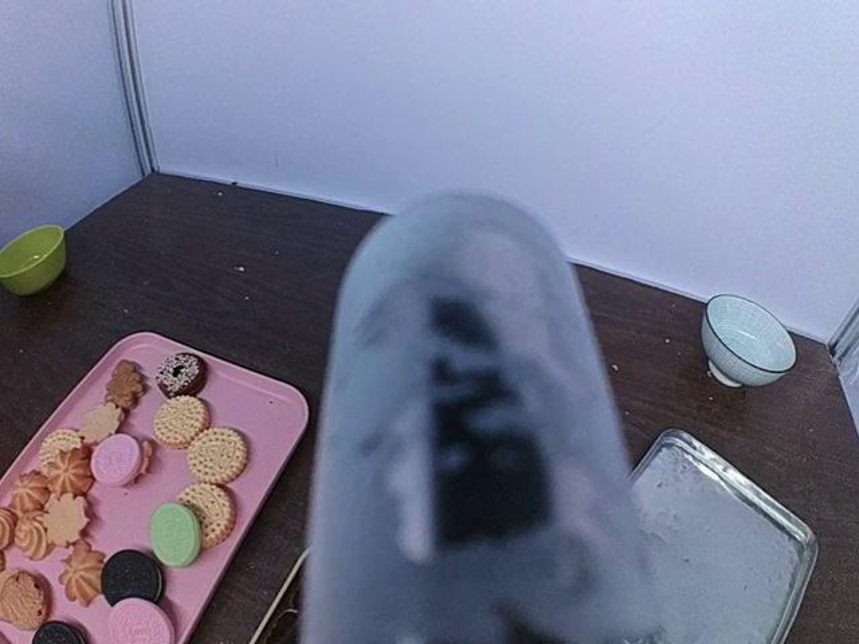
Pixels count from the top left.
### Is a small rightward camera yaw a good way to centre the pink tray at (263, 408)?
no

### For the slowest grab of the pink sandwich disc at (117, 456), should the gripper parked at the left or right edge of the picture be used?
right

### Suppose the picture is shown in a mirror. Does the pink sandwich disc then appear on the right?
yes

